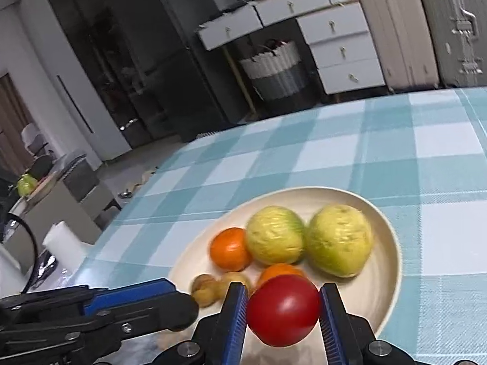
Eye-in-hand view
Does a 0.5 in opening suffice to grasp the red tomato at column 283, row 311 across its width?
=> Nope.
Determine whether the red tomato at column 283, row 311 or the white paper roll at column 60, row 241 is closer to the camera.
=> The red tomato.
